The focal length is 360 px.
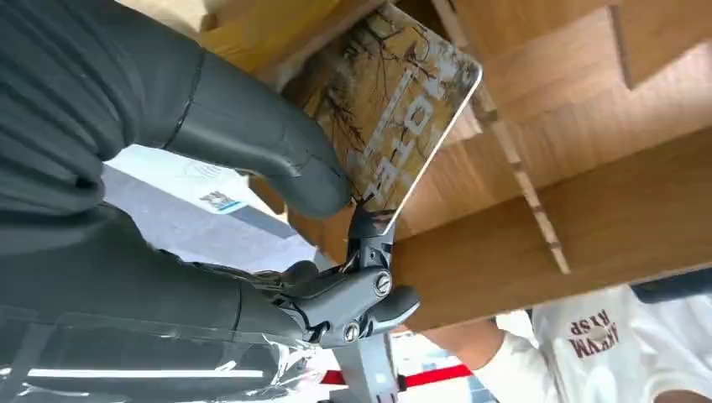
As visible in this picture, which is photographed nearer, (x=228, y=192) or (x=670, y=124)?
(x=670, y=124)

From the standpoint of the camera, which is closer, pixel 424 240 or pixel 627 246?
pixel 627 246

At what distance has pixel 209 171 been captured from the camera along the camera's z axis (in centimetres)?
23.3

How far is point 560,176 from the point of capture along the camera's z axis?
0.214m

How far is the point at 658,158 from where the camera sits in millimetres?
194

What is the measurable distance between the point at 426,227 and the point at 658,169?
131 millimetres

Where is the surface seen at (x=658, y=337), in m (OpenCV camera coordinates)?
(0.462, 0.204, 0.550)

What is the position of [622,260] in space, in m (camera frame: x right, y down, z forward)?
(0.135, 0.029, 0.183)

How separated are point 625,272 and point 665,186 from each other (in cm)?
5.0

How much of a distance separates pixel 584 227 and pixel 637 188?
0.109ft

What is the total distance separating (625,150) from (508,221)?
0.072 meters

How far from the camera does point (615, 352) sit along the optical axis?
573mm

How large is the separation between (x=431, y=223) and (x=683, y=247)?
0.426 ft

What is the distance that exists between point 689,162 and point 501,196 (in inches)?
3.64

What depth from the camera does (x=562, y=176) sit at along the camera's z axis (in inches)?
8.44

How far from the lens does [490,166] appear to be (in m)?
0.206

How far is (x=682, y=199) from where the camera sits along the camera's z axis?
0.180 meters

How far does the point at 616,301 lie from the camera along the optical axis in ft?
1.945

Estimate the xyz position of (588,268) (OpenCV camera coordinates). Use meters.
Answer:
(0.122, 0.034, 0.190)

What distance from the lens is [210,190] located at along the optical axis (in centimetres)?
25.1
